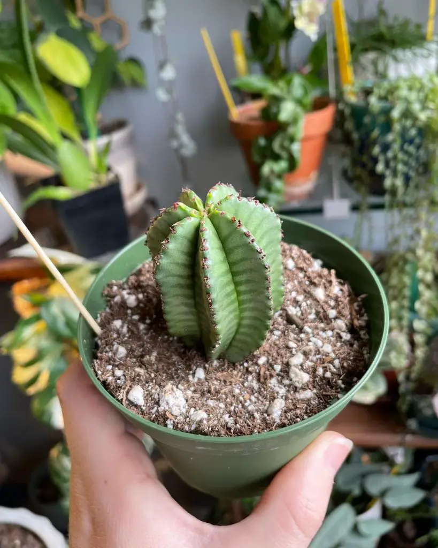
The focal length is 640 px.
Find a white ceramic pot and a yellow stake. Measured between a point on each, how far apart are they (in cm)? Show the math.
White ceramic pot: pixel (121, 158), depth: about 85.8 cm
Yellow stake: pixel (220, 73), depth: about 75.7 cm
Difference in the image plane: about 15.4 cm
Depth difference = 85.8 - 75.7 = 10.1 cm
Straight-line distance = sqrt(difference in the image plane^2 + depth difference^2) = sqrt(15.4^2 + 10.1^2) = 18.4 cm
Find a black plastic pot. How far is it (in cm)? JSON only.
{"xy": [94, 221], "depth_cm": 76.8}
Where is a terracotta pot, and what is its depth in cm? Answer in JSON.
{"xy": [308, 143], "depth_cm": 71.1}
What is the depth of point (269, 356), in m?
0.49
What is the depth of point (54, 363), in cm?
68.1
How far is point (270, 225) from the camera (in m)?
0.45
